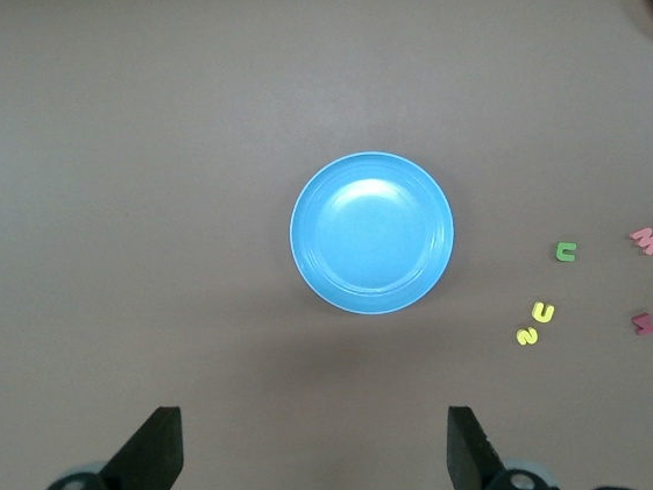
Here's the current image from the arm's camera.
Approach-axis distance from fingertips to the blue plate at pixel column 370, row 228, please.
15.9 inches
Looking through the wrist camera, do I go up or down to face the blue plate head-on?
up
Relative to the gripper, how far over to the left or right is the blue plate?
1.7 inches to the right
